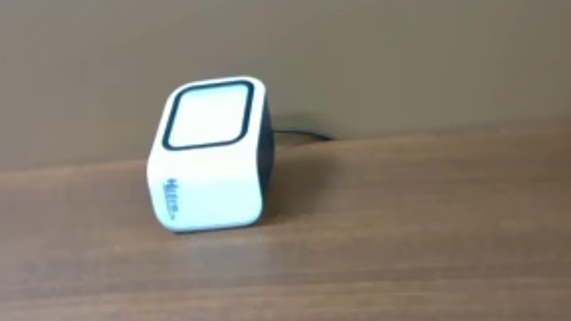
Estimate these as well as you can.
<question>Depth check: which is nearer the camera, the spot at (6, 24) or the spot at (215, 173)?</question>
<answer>spot at (215, 173)</answer>
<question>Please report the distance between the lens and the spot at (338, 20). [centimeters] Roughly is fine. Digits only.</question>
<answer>59</answer>
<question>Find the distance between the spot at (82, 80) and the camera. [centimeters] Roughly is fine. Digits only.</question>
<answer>67</answer>
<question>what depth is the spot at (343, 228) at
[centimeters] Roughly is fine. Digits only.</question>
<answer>49</answer>
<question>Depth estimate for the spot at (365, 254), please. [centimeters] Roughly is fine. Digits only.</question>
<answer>46</answer>
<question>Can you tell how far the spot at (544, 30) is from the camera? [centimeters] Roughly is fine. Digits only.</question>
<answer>56</answer>
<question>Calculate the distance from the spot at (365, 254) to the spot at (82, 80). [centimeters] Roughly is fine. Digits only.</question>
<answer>37</answer>
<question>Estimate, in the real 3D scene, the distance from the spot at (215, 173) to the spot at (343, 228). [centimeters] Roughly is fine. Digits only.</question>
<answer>11</answer>
